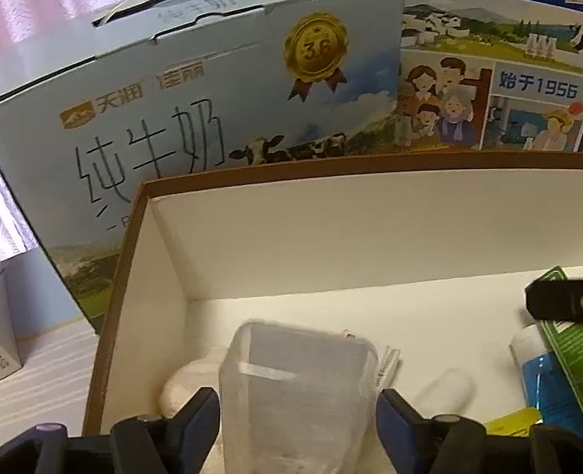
- Tell me the distance from the viewpoint to the spot at (530,381). In cm, please.
- 26.2 centimetres
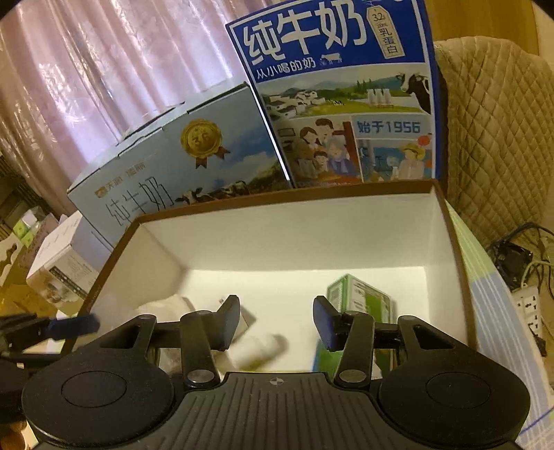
- Tell me the distance from the viewpoint to the spot at (286,223). In cm, please.
- 25.3 centimetres
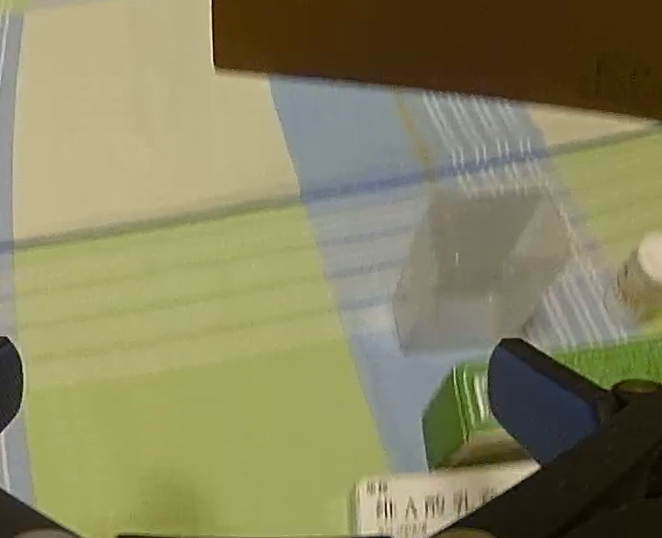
- Tell me the distance from the viewpoint to the spot at (271,179). In cm, please.
- 37.0 centimetres
